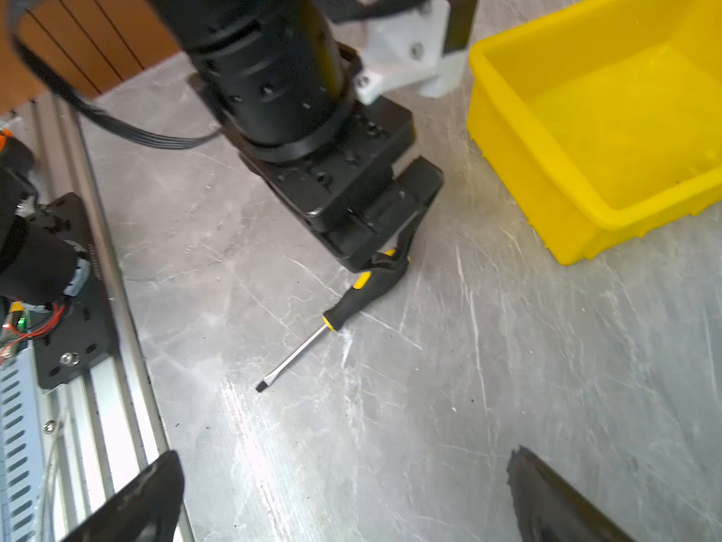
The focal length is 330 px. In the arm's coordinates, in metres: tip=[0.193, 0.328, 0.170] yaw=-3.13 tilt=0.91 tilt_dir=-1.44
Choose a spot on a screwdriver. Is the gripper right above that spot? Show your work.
Screwdriver: pixel (358, 300)
Going straight down, the gripper lands at: (377, 451)
Offset right in the image ≈ -0.010 m
Offset up in the image ≈ 0.102 m
Image right, in the arm's axes = (cos(yaw), sin(yaw)) = (cos(-3.13), sin(-3.13)) = (-1.000, -0.012)
Image up, in the arm's axes = (-sin(yaw), cos(yaw)) = (0.012, -1.000)
Move = offset right * image right + offset up * image up = -0.010 * (-1.000, -0.012) + 0.102 * (0.012, -1.000) = (0.011, -0.102) m
New position = tip + move = (0.193, 0.328) + (0.011, -0.102) = (0.204, 0.226) m
Distance to move = sqrt(0.011^2 + (-0.102)^2) = 0.103 m
Lined up (within 0.02 m)? 0.103 >= 0.02, so no
